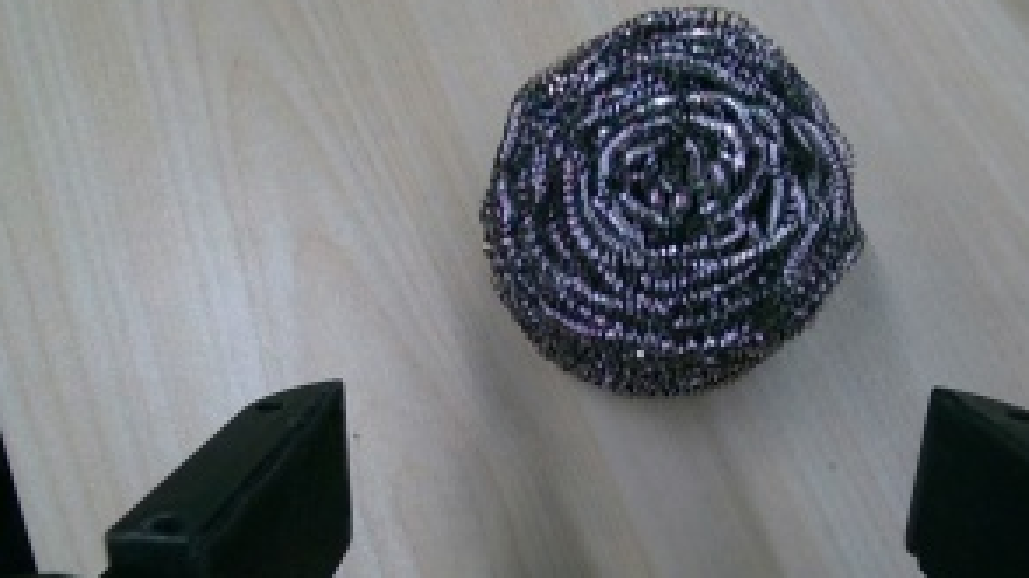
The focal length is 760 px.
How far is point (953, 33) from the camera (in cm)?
15.7
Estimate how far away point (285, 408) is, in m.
0.087
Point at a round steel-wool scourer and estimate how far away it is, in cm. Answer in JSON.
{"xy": [673, 201], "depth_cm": 10.9}
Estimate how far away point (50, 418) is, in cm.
14.8
